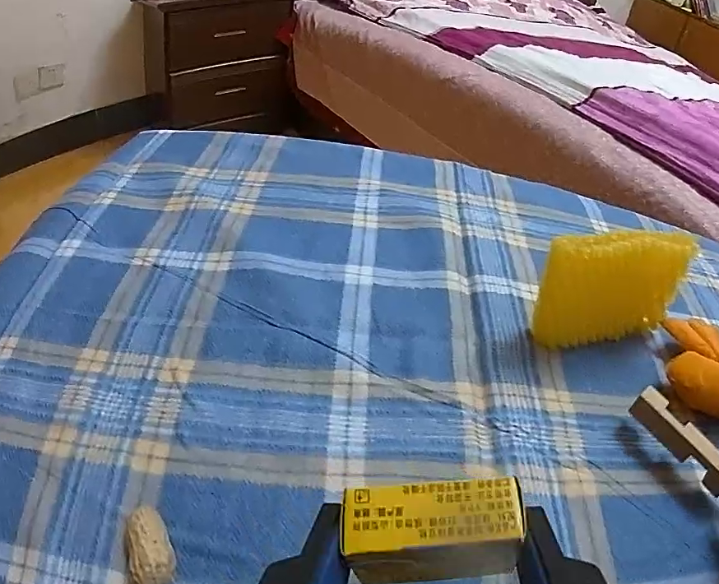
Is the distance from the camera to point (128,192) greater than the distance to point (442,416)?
yes
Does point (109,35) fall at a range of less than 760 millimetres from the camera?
no
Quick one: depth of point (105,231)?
around 247 millimetres
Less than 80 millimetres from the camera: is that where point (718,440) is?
no
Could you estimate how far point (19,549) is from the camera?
around 122 millimetres
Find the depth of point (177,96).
around 1396 millimetres
